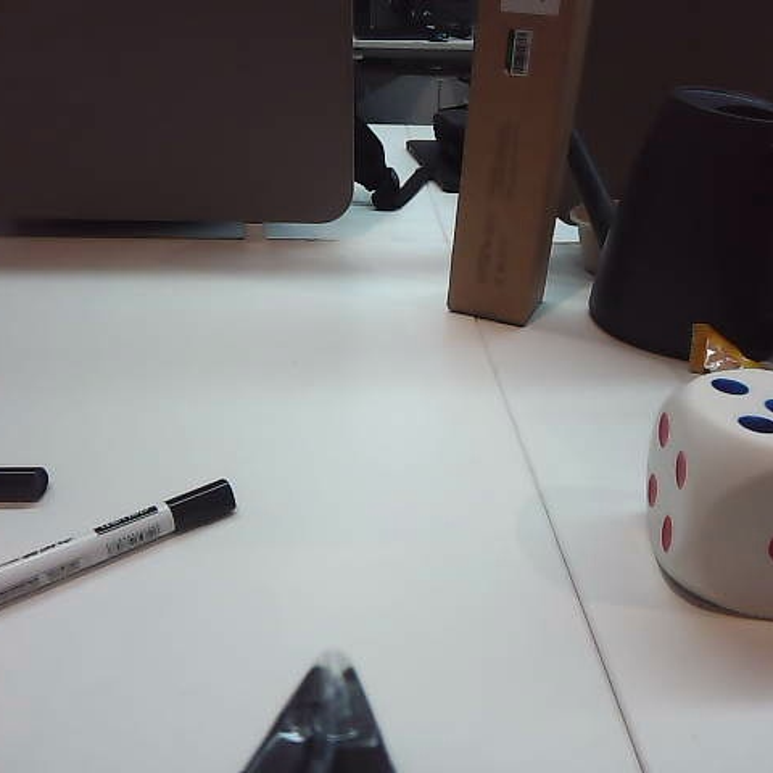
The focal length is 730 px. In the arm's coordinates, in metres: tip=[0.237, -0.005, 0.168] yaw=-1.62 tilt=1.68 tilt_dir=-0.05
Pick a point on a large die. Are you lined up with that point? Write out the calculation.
Large die: pixel (770, 491)
Going straight down, the gripper lands: below the image
Offset right in the image ~ 0.151 m
Offset up in the image ~ 0.173 m
Image right, in the arm's axes = (cos(yaw), sin(yaw)) = (cos(-1.62), sin(-1.62)) = (-0.049, -0.999)
Image up, in the arm's axes = (-sin(yaw), cos(yaw)) = (0.999, -0.049)
Move = offset right * image right + offset up * image up = 0.151 * (-0.049, -0.999) + 0.173 * (0.999, -0.049) = (0.165, -0.159) m
New position = tip + move = (0.237, -0.005) + (0.165, -0.159) = (0.402, -0.164) m
Distance to move = sqrt(0.165**2 + (-0.159)**2) = 0.229 m
Lined up (within 0.02 m)? 0.229 >= 0.02, so no
